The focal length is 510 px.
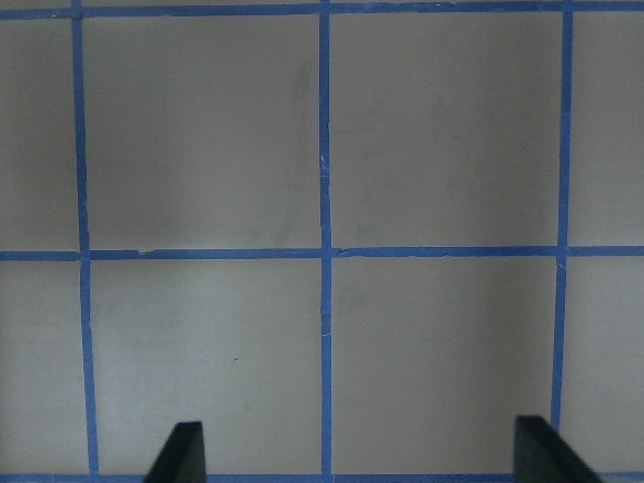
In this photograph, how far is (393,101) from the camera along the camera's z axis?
0.499 m

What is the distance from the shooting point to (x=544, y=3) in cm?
49.1

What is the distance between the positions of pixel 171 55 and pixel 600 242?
0.460 meters

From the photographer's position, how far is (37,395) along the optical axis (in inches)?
20.62

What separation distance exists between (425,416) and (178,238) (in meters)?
0.309

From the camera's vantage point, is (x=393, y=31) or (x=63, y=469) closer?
(x=393, y=31)

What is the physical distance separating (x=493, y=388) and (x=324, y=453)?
0.186m

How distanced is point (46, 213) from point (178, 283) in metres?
0.149

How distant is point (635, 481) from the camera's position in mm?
526

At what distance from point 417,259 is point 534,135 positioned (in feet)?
0.544

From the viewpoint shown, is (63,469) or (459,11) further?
(63,469)

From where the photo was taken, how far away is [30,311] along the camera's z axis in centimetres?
51.7

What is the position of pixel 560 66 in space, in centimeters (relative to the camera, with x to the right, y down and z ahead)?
(23.0, -16.9, 49.5)

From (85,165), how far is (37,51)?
0.119m

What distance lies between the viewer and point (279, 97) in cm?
49.9

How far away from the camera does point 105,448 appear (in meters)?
0.528

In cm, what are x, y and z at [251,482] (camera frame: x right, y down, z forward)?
(-7.3, 25.1, 52.9)

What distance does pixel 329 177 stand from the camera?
1.656 ft

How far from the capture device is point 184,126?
1.646 ft

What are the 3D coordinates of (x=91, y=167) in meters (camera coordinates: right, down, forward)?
(-0.229, -0.074, 0.505)
